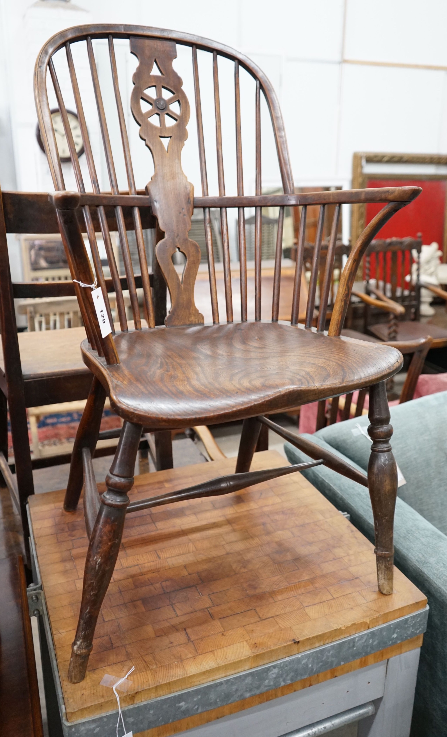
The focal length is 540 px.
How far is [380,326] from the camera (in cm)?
322

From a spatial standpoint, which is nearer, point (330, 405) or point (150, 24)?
point (330, 405)

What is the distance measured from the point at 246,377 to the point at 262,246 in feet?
9.46

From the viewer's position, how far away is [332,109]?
3.82m

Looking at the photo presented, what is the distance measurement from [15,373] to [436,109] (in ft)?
13.7

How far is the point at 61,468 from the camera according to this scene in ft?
5.96

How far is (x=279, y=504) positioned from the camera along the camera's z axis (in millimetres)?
1165

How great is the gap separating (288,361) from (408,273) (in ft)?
12.0

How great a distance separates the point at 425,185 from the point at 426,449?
3471 mm

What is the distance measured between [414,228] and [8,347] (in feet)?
12.8

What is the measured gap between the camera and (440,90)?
4070 mm

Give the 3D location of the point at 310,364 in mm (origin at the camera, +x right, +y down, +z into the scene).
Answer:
(131, -6, 807)

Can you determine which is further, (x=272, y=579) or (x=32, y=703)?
(x=272, y=579)

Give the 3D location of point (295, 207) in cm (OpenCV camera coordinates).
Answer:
(52, -116, 388)

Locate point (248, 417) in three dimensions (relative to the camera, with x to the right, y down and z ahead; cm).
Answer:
(4, 7, 78)

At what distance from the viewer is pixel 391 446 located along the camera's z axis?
931mm

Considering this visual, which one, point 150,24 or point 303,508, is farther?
point 150,24

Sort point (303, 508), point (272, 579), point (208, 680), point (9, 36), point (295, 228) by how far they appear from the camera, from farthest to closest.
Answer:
1. point (295, 228)
2. point (9, 36)
3. point (303, 508)
4. point (272, 579)
5. point (208, 680)

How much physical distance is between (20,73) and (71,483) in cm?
278

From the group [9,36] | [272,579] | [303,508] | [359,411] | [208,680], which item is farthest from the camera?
[9,36]

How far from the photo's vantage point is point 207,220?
46.2 inches

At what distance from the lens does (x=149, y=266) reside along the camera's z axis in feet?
11.2

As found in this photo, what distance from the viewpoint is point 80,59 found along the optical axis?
297 centimetres
